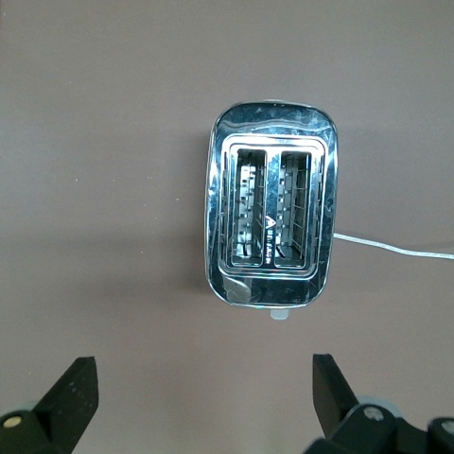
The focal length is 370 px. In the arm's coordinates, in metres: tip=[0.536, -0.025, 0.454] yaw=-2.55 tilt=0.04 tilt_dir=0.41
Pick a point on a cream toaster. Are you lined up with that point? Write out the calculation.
Cream toaster: at (271, 226)
Going straight down, the gripper lands at: (227, 253)
Error right in the image ≈ 0.054 m
Error up in the image ≈ 0.031 m
Image right, in the arm's axes = (cos(yaw), sin(yaw)) = (cos(-2.55), sin(-2.55)) = (-0.830, -0.558)
Image up, in the arm's axes = (-sin(yaw), cos(yaw)) = (0.558, -0.830)
Move = error right × image right + error up × image up = 0.054 × (-0.830, -0.558) + 0.031 × (0.558, -0.830) = (-0.028, -0.056) m
Target = tip + move = (0.536, -0.025) + (-0.028, -0.056) = (0.508, -0.081) m
Length of the move = √((-0.028)² + (-0.056)²) = 0.063 m
Lined up (within 0.02 m)? 0.063 ≥ 0.02, so no
